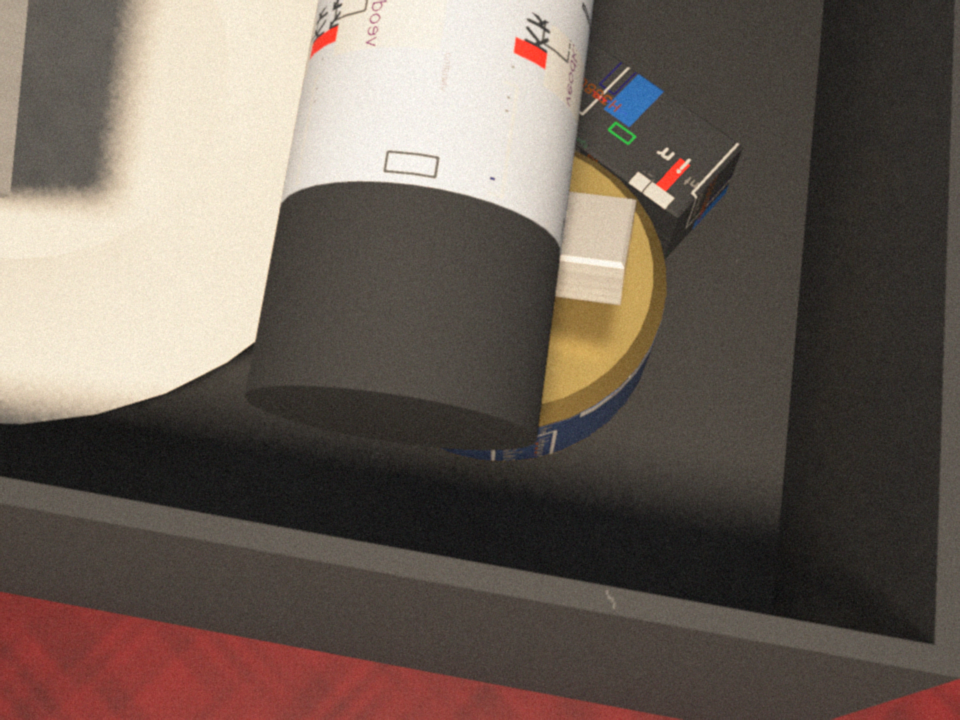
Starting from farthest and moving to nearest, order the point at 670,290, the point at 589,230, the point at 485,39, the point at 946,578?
the point at 670,290
the point at 589,230
the point at 485,39
the point at 946,578

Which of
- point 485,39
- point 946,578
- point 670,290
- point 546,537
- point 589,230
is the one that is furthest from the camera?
point 670,290

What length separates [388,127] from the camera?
218mm

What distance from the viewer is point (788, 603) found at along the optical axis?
11.03 inches

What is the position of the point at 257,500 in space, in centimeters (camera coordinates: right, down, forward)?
(-6.0, 3.8, 30.8)

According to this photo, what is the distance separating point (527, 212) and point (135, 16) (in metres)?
0.146

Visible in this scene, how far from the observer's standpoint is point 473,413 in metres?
0.214

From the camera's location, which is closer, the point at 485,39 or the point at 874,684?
the point at 874,684

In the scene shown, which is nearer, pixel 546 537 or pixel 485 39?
pixel 485 39

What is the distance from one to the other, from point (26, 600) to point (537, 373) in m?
0.161

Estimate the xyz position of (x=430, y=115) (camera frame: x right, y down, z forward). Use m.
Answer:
(-0.009, -0.046, 0.218)

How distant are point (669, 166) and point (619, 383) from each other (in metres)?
0.068

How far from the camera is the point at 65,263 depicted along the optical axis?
292 millimetres

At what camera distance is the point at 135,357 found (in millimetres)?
287

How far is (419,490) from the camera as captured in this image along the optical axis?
30.9cm

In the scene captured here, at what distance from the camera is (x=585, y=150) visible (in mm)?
319

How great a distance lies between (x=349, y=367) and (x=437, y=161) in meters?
0.043

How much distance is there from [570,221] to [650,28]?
11.9 centimetres

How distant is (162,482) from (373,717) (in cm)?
8.4

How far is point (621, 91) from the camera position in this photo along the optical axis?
1.067 ft

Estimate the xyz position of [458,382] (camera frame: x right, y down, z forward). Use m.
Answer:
(-0.004, 0.004, 0.210)

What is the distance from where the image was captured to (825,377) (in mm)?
281

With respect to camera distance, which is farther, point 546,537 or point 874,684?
point 546,537
